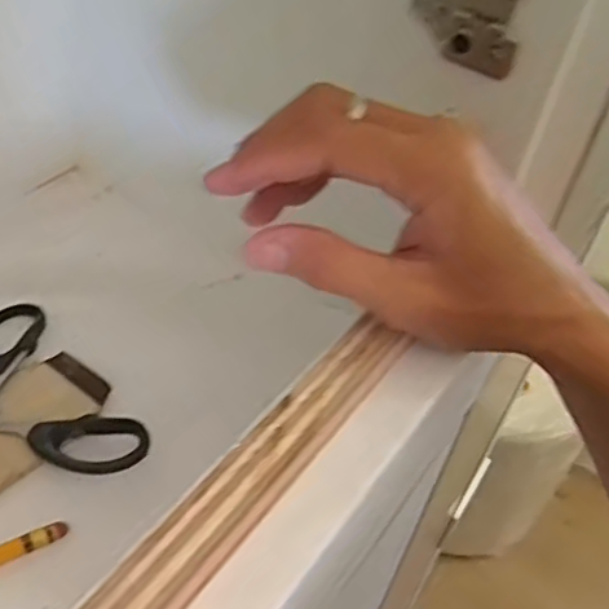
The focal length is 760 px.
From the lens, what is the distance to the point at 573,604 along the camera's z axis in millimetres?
1590

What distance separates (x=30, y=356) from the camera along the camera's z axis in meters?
0.38

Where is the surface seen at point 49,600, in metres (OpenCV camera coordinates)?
(-0.100, 0.116, 0.289)

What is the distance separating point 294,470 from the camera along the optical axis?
0.24 meters

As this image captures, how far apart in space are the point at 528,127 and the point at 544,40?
41 millimetres

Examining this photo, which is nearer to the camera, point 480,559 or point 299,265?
point 299,265

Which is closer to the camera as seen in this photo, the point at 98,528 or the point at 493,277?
the point at 493,277

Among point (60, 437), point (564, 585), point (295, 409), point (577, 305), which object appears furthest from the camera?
point (564, 585)

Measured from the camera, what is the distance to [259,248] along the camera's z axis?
270mm

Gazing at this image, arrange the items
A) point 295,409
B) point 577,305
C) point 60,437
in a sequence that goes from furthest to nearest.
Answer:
1. point 60,437
2. point 577,305
3. point 295,409

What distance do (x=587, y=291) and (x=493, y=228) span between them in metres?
0.06

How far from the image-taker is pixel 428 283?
27.5cm

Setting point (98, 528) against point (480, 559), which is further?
point (480, 559)

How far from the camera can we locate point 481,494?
1571mm

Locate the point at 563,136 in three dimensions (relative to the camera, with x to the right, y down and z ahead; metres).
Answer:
(0.111, -0.072, 0.335)

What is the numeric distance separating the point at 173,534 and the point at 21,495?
0.13 m

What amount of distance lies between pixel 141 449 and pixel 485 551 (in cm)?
143.3

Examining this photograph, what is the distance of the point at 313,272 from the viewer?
10.79 inches

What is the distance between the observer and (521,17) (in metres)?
0.30

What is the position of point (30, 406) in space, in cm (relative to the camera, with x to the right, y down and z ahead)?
(-12.9, 4.8, 34.8)

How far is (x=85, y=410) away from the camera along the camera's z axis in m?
0.35
